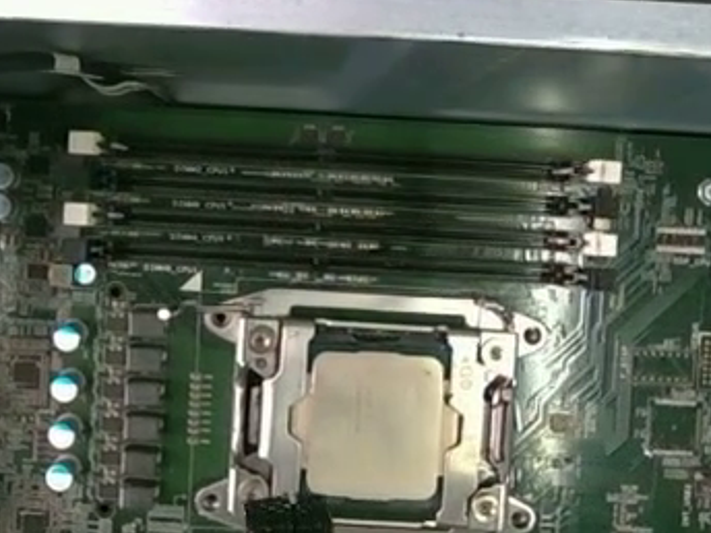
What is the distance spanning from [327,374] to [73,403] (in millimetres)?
77

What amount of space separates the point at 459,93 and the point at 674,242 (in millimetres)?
97

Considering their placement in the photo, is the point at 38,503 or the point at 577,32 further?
the point at 38,503

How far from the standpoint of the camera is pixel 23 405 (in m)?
0.240

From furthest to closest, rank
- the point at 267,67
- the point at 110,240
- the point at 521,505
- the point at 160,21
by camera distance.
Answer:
the point at 521,505
the point at 110,240
the point at 267,67
the point at 160,21

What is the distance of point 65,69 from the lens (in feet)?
0.636

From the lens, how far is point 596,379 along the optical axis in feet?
0.862

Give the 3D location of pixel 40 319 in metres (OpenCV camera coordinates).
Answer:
(-0.095, 0.016, 0.239)

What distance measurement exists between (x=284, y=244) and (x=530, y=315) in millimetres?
77

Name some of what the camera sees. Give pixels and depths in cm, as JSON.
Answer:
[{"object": "cpu", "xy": [379, 424], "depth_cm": 24.6}]

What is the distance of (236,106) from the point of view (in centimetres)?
23.1

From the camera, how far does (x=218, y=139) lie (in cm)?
24.1

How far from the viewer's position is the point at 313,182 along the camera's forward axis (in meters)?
0.245

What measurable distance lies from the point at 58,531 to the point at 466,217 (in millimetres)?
155

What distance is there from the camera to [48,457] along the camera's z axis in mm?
241

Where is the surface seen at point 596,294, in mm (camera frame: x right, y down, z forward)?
(72, 8, 261)

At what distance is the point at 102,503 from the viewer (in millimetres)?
245

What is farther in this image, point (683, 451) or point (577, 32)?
point (683, 451)
